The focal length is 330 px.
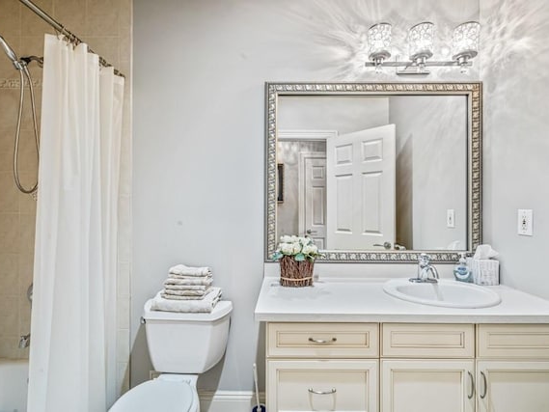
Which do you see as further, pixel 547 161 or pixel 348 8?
pixel 348 8

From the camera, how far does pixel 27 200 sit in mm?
1886

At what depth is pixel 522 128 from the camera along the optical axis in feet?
4.97

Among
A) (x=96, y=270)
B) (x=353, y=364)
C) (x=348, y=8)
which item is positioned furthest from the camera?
(x=348, y=8)

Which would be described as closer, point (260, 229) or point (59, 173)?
point (59, 173)

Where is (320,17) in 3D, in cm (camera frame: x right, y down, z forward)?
(26, -106, 184)

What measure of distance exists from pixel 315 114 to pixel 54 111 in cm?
122

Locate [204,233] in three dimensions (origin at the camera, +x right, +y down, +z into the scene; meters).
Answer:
(-0.40, 0.16, 1.87)

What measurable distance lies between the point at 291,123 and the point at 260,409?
1518mm

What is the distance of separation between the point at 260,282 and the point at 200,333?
1.40 feet

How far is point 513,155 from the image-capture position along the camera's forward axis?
5.17 feet

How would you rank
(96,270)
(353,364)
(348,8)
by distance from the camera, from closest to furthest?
1. (353,364)
2. (96,270)
3. (348,8)

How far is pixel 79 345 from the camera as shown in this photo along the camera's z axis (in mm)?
1347

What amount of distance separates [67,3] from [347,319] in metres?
2.26

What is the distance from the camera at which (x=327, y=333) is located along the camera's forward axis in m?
1.27

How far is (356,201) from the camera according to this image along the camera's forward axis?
1.81 m

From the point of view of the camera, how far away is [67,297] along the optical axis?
1.32 meters

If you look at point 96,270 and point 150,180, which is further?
point 150,180

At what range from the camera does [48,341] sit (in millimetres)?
1278

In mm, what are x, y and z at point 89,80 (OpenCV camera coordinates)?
(-801, -543, 1438)

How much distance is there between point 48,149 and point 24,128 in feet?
2.61

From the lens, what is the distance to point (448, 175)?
5.97 ft

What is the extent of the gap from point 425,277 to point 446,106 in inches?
37.8
